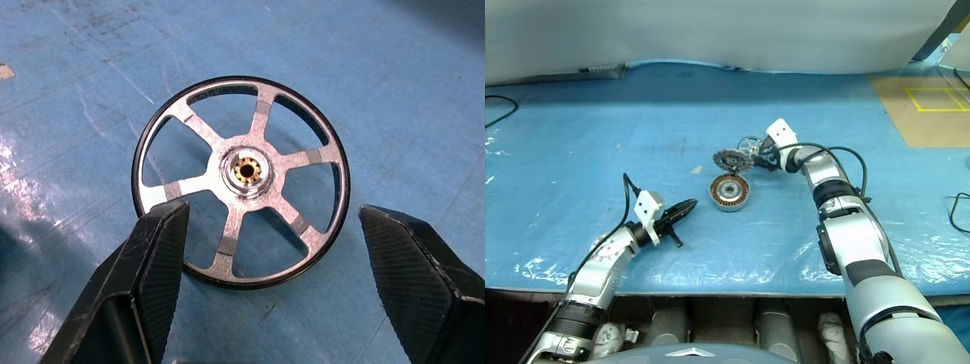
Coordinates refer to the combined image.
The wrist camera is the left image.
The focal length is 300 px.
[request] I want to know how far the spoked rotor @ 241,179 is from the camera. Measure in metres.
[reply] about 0.114 m
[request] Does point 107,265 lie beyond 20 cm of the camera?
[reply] no
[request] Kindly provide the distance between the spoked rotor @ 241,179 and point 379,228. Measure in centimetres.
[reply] about 5.0 cm
